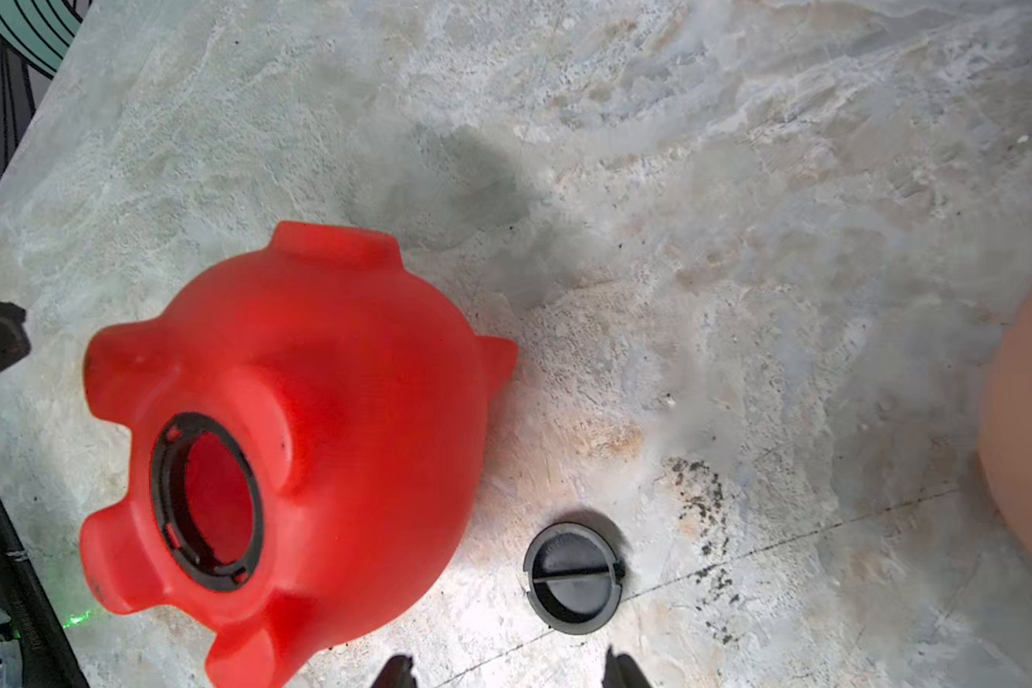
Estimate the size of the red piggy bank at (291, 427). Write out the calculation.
Real span ≈ 11.6 cm
Opposite edges: (129, 612), (421, 280)
Span in the image = √((421 − 129)² + (612 − 280)²) = 442 px
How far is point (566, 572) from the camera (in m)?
0.189
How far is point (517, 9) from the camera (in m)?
0.225
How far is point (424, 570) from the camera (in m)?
0.149
